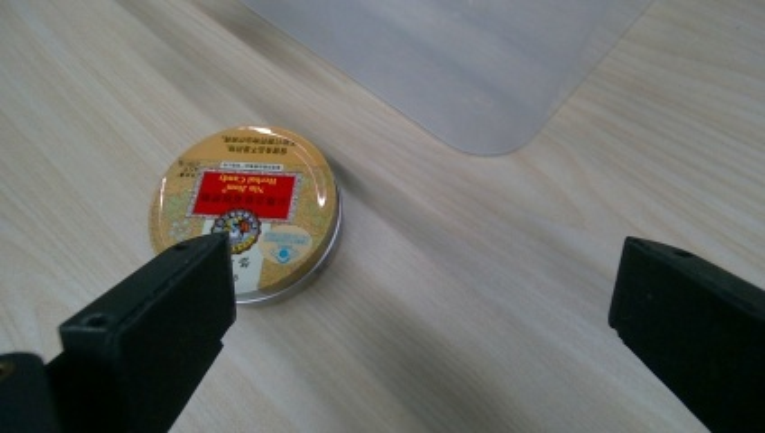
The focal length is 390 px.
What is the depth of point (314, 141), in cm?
18.3
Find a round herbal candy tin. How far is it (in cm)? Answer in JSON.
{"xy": [248, 186], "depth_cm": 14.8}
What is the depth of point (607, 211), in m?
0.166
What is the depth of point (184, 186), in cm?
14.9
